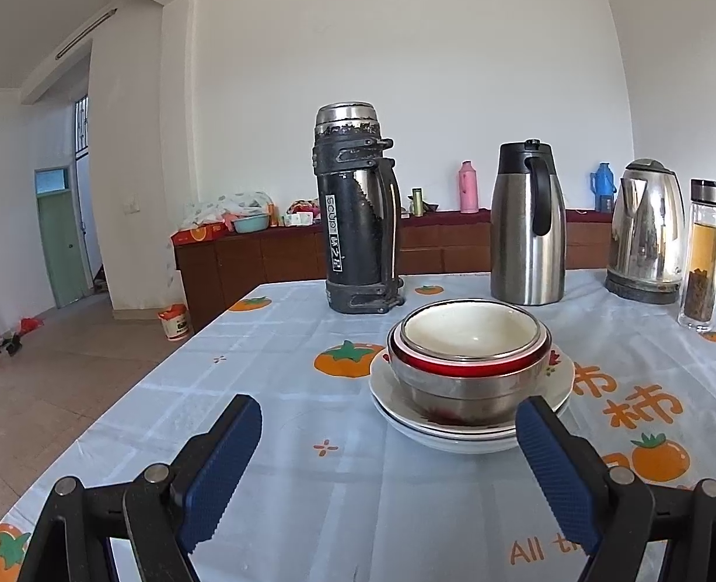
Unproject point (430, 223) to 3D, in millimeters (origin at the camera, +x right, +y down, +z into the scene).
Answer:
(443, -416, 2162)

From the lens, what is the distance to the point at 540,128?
7.095 feet

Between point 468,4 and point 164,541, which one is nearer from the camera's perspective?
point 164,541

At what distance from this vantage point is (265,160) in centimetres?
264.6

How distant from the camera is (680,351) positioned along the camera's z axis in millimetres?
305

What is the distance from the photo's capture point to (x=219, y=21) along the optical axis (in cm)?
235.2

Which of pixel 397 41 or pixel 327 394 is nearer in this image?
pixel 327 394

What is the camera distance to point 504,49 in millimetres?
2035

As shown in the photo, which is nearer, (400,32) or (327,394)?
(327,394)

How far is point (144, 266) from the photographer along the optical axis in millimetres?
3135

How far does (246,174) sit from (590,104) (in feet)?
9.044

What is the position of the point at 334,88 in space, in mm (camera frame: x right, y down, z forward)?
(-199, -1513, 2379)

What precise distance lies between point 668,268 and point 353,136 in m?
0.569

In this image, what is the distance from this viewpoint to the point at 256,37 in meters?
2.349

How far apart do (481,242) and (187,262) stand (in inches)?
83.66

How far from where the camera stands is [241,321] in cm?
58.8

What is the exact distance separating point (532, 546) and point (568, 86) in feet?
9.479

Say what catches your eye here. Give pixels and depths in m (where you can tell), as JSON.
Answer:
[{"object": "red-rimmed bowl", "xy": [470, 358], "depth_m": 0.216}, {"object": "bench", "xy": [278, 511], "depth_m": 0.209}, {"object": "kettle", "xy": [644, 230], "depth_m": 0.460}, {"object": "black flask", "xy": [359, 208], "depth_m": 0.525}, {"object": "glass tea bottle", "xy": [703, 255]}, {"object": "steel carafe", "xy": [526, 226], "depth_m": 0.496}]
